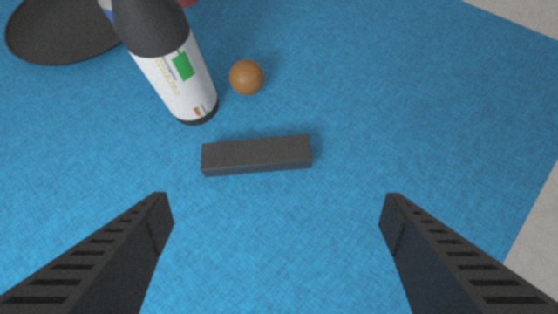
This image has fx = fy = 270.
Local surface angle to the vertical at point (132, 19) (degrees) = 27
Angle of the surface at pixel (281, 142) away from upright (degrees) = 90
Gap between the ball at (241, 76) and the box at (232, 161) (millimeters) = 74
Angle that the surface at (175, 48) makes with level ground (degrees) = 90
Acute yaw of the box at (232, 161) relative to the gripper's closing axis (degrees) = 4
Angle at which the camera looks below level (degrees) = 64
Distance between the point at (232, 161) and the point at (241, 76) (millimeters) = 116
